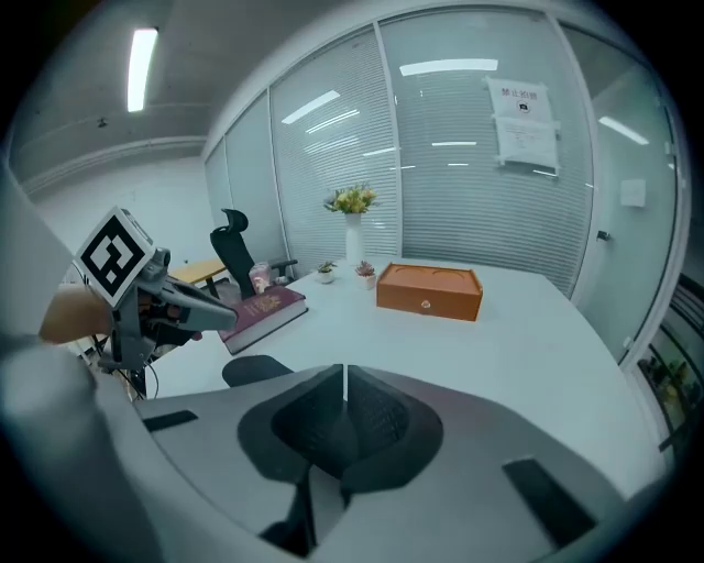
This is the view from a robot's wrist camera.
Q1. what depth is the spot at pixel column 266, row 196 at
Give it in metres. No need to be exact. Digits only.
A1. 1.5

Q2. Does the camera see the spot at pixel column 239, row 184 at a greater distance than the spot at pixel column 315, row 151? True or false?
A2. true

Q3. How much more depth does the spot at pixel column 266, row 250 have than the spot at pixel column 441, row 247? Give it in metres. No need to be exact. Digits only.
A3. 0.9

